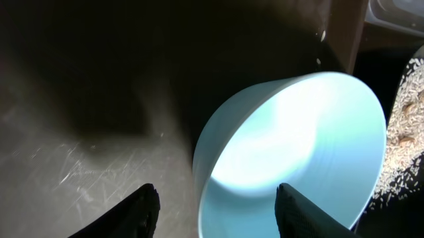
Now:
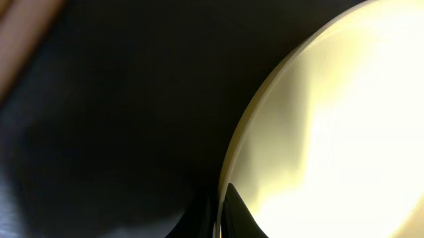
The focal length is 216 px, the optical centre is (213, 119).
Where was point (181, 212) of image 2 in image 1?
on the gripper
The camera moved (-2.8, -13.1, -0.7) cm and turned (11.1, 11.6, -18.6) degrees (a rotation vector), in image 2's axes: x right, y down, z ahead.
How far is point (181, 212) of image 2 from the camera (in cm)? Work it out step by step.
In image 1: it moves with the camera, so can't triangulate
Depth by eye ≈ 6.9 cm
